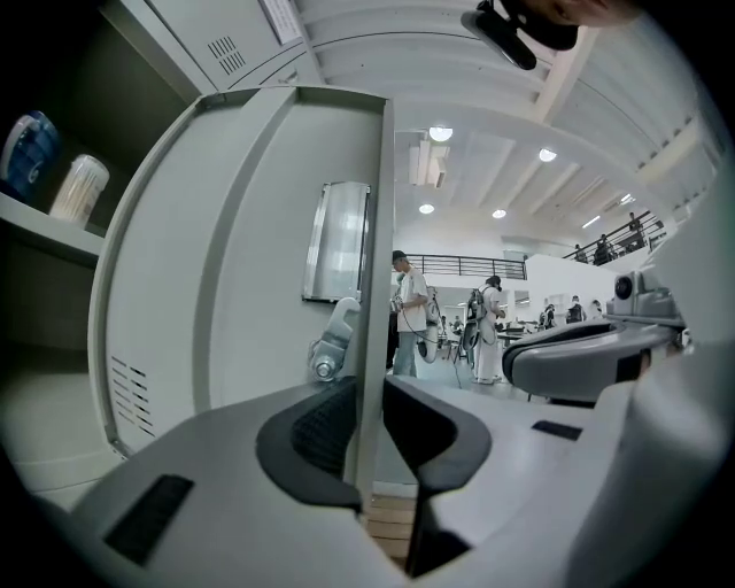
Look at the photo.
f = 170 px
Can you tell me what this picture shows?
A gripper holds the edge of an open grey metal cabinet door, with a few items on a shelf to the left and people standing in a large, bright room with a railed upper level behind.
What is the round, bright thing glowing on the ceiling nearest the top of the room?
It is a ceiling light.
Depth estimate for the latch at x=329, y=351, please. (in metres)
0.11 m
what depth is the surface at x=409, y=225 at
(in metres)
5.72 m
Which is farther from the spot the photo was taken from, the surface at x=489, y=272 or the surface at x=466, y=167?
The surface at x=489, y=272
Give me the depth of the surface at x=433, y=277. (in metres)
5.87 m
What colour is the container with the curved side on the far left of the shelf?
Dark blue
